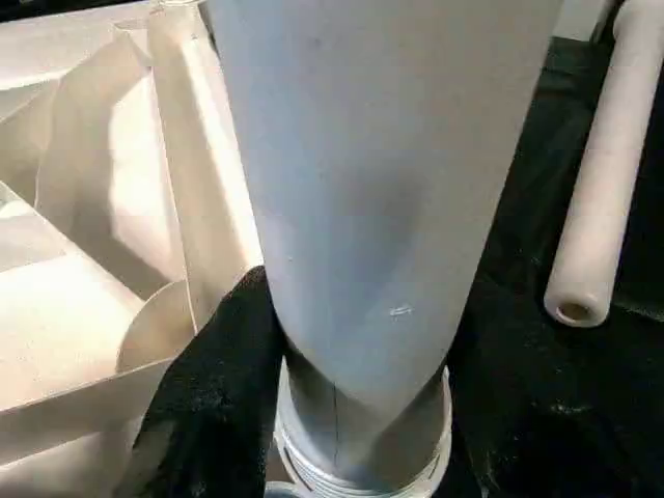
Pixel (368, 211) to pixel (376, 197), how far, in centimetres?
0.2 cm
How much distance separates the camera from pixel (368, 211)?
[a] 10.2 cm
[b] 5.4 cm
b
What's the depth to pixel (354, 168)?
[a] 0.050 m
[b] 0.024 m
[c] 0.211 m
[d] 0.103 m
a
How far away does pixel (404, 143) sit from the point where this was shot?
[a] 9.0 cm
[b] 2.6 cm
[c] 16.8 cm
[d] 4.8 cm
d
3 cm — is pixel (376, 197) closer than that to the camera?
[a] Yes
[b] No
b
